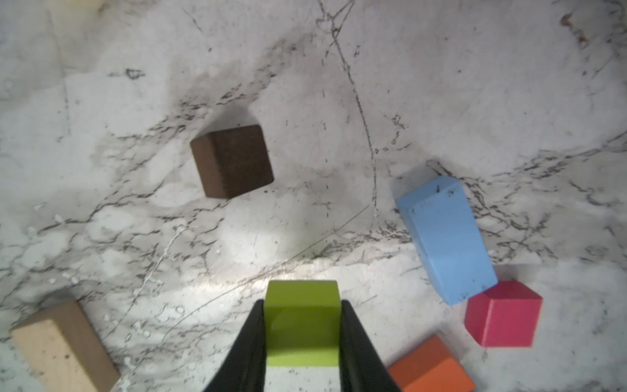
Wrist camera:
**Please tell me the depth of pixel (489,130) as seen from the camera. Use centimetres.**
11.5 cm

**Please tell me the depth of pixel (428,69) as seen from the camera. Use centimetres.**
10.9 cm

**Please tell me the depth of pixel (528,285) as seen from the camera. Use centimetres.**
13.5 cm

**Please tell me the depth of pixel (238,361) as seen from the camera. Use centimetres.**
6.3 cm

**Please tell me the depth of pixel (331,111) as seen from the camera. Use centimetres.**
11.2 cm

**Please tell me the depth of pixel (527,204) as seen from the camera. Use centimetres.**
12.3 cm

